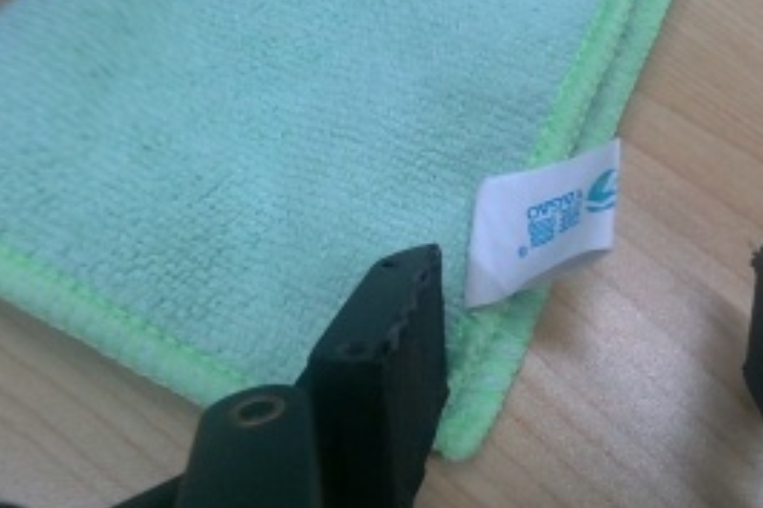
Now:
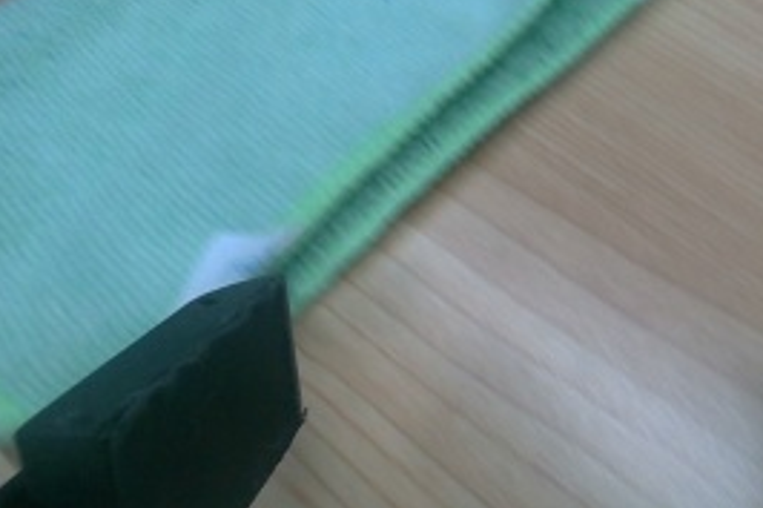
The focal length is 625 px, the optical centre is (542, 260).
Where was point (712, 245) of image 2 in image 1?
[674, 57]
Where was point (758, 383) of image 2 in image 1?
[706, 179]
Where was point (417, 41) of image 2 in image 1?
out of view
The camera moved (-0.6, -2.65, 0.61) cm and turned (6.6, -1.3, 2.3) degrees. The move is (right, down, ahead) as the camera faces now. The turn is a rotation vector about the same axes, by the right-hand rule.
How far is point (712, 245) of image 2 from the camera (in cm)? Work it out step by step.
In image 1: (674, 57)
Lens distortion: small
With the camera's turn undone = (674, 57) rotated by (-6.6, 1.3, -2.3) degrees = (678, 128)
Disparity in y = 128 - 245 = -117 px
Pixels from centre = 128 - 260 = -132 px
Depth = (focal length * move down - pixels from centre * move ahead) / disparity = (625 * (-2.65) - (-132) * 0.61) / (-117) = (-1656.25 - (-80.52)) / (-117) = -1575.73 / (-117) = 13.5 cm
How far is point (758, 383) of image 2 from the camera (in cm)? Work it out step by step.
In image 1: (706, 179)
Lens distortion: small
With the camera's turn undone = (706, 179) rotated by (-6.6, 1.3, -2.3) degrees = (718, 244)
Disparity in y = 244 - 383 = -139 px
Pixels from centre = 244 - 260 = -16 px
Depth = (focal length * move down - pixels from centre * move ahead) / disparity = (625 * (-2.65) - (-16) * 0.61) / (-139) = (-1656.25 - (-9.76)) / (-139) = -1646.49 / (-139) = 11.8 cm
